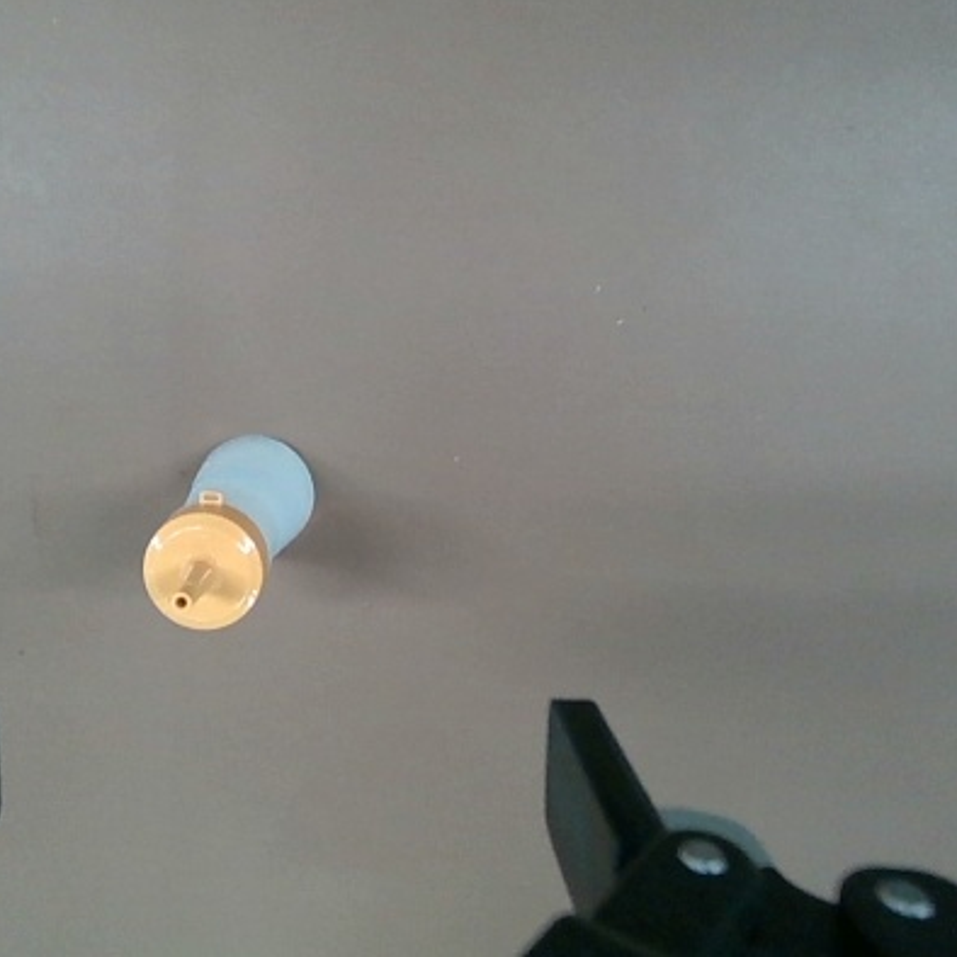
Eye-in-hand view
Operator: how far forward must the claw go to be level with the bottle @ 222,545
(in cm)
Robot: About 23.9 cm along the axis.
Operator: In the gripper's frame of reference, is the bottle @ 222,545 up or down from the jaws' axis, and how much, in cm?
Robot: Go 4.0 cm down.
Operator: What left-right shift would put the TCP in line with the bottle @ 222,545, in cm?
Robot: Maybe 3.9 cm left.
